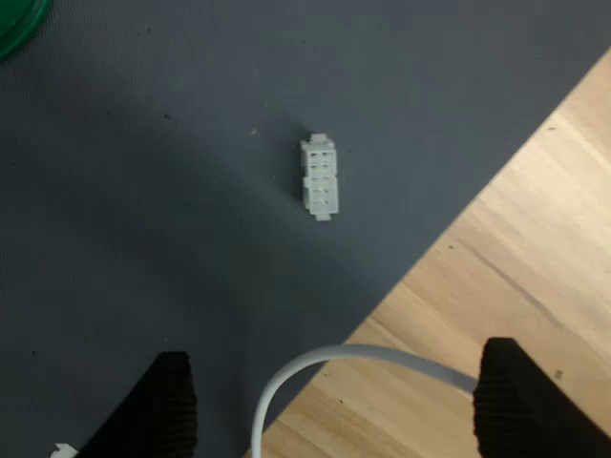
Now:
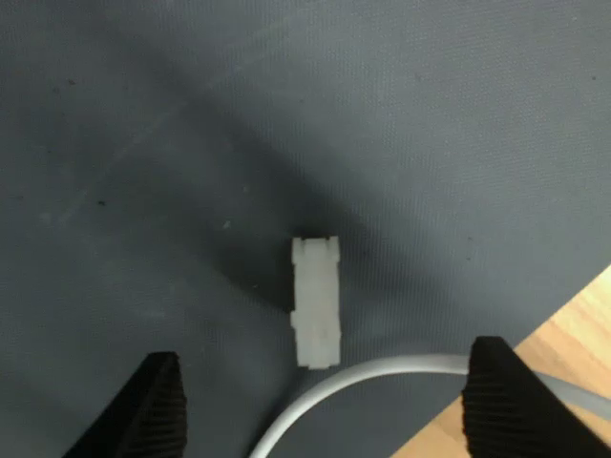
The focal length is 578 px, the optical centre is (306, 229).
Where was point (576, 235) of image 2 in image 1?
[489, 144]
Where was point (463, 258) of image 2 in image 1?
[415, 163]
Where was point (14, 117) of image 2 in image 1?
[106, 63]
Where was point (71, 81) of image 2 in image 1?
[148, 38]
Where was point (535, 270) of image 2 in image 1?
[463, 171]
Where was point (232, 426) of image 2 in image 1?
[253, 298]
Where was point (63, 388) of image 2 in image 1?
[128, 271]
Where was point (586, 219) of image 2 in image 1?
[495, 133]
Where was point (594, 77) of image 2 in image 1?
[493, 36]
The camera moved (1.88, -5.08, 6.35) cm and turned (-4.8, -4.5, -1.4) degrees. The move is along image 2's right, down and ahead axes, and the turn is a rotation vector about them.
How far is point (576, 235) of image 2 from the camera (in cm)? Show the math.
In image 1: (489, 144)
Lens distortion: small
Without the rotation = (489, 144) rotated by (4.8, 4.5, 1.4) degrees = (547, 96)
Disparity in y = 96 - 235 = -139 px
Pixels from centre = 96 - 229 = -133 px
Depth = (focal length × move down - pixels from centre × move ahead) / disparity = (578 × (-5.08) - (-133) × 6.35) / (-139) = (-2936.24 - (-844.55)) / (-139) = -2091.69 / (-139) = 15.0 cm
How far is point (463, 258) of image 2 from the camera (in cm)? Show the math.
In image 1: (415, 163)
Lens distortion: small
Without the rotation = (415, 163) rotated by (4.8, 4.5, 1.4) degrees = (467, 115)
Disparity in y = 115 - 258 = -143 px
Pixels from centre = 115 - 229 = -114 px
Depth = (focal length × move down - pixels from centre × move ahead) / disparity = (578 × (-5.08) - (-114) × 6.35) / (-143) = (-2936.24 - (-723.9)) / (-143) = -2212.34 / (-143) = 15.5 cm
